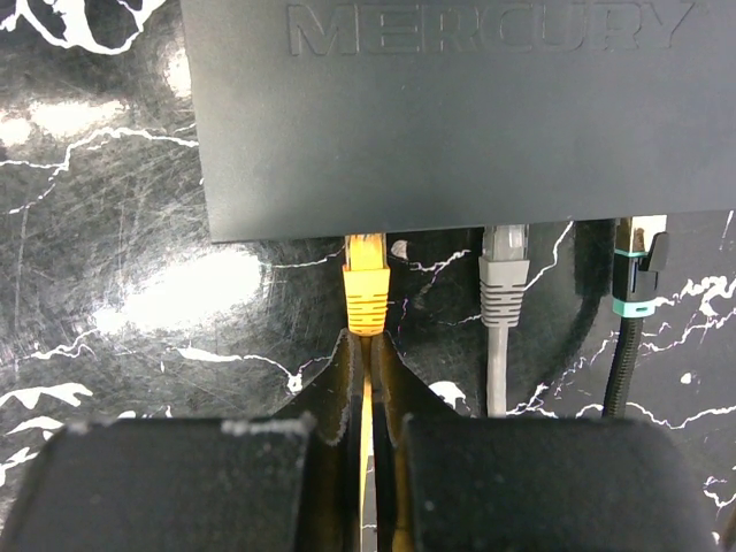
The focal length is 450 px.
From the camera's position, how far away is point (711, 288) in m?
0.165

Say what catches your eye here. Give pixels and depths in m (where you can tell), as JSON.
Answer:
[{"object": "switch port", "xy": [367, 228], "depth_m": 0.119}, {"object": "plug", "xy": [366, 293], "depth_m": 0.137}, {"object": "yellow cable", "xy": [366, 461]}]

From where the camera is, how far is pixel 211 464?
1.27 inches

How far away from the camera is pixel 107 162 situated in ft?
0.429

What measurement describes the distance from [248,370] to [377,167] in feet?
0.266

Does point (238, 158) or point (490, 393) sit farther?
point (490, 393)

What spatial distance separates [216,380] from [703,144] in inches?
6.44

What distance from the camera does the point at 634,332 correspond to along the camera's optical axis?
15.2cm

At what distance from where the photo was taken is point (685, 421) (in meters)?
0.178

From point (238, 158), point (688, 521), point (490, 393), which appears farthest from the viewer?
point (490, 393)

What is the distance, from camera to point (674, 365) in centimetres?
17.1

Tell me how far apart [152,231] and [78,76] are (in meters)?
0.046

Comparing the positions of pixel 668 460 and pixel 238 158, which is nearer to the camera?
pixel 668 460

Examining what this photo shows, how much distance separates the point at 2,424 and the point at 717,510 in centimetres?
18.7

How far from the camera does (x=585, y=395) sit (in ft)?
0.556

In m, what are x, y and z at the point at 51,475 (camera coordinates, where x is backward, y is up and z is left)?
(-0.032, -0.014, 0.023)

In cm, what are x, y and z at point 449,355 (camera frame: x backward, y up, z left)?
(-15.8, -2.6, -2.7)

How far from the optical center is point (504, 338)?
0.484 ft
